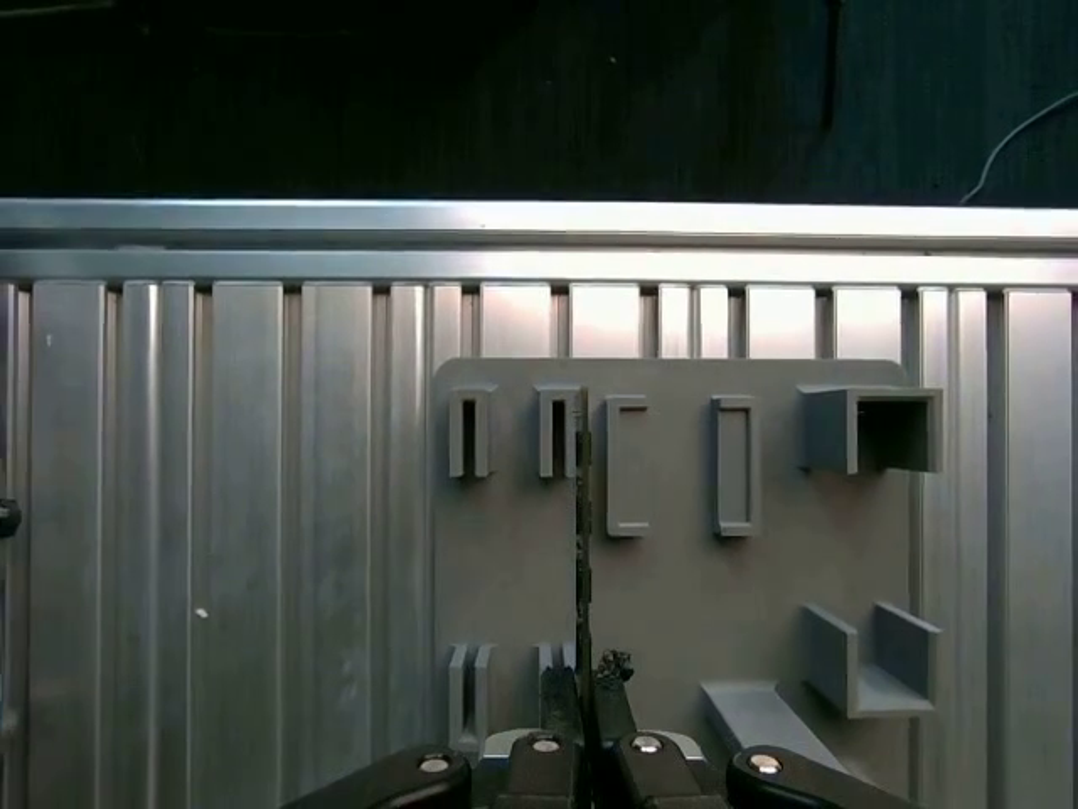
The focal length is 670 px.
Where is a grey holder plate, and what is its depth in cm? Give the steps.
Location: (674, 590)
Edge pixels: (435, 532), (906, 577)
Apparent size = √((906 − 435)² + (577 − 532)²) = 473 px
True size ≈ 20.7 cm
Distance = focal length × true size / apparent size = 670 × 20.7 / 473 = 29.3 cm
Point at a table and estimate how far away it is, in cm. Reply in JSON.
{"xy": [255, 508], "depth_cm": 29.1}
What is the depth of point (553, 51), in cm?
111.6
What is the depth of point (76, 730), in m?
0.291
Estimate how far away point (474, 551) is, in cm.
28.8
